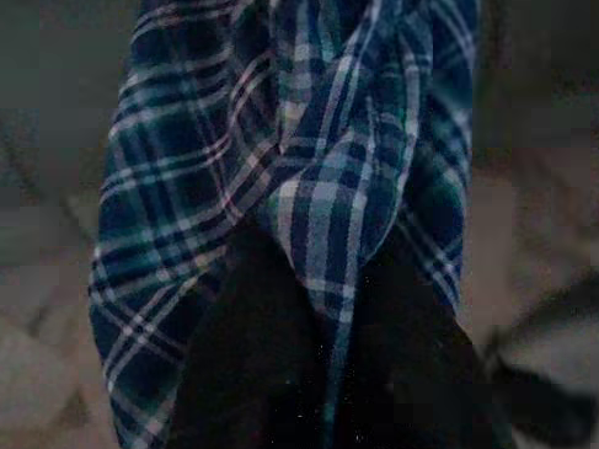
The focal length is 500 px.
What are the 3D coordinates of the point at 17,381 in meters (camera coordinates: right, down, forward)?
(-0.409, 0.229, 0.710)

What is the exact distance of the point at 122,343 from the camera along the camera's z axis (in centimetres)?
10.8

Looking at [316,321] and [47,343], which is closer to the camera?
[316,321]

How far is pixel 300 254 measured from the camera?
6.6cm

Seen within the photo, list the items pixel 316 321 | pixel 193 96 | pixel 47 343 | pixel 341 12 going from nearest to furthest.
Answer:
1. pixel 316 321
2. pixel 341 12
3. pixel 193 96
4. pixel 47 343

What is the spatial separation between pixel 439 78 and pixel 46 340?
782 millimetres

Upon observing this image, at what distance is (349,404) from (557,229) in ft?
3.057

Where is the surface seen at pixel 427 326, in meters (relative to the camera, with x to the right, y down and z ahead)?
(0.016, 0.012, 0.062)

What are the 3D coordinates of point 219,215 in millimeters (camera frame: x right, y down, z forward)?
(-19, -2, 117)

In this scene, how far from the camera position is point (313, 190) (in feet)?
0.224

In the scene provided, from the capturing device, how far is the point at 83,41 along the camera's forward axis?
1.478 feet

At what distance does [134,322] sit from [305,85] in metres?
0.062

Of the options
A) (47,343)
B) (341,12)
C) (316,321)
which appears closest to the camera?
(316,321)

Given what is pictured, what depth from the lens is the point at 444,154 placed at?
0.105 m

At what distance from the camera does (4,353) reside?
731mm

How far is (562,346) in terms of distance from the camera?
347 mm

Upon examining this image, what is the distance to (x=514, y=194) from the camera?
0.897 metres

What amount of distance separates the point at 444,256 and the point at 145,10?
0.332 ft

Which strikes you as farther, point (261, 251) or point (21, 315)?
point (21, 315)

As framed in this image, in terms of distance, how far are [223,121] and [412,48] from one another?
4.9 centimetres

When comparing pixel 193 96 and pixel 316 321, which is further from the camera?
pixel 193 96

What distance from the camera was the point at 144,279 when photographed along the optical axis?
0.372ft

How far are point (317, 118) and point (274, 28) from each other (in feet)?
0.105
